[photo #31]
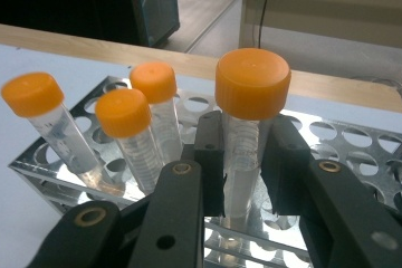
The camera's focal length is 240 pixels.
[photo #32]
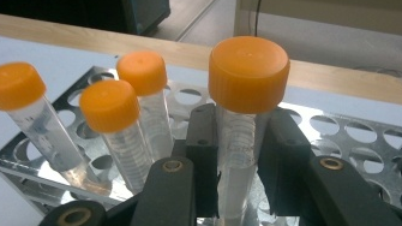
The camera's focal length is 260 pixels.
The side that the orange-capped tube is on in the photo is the left.
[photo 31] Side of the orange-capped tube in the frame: left.
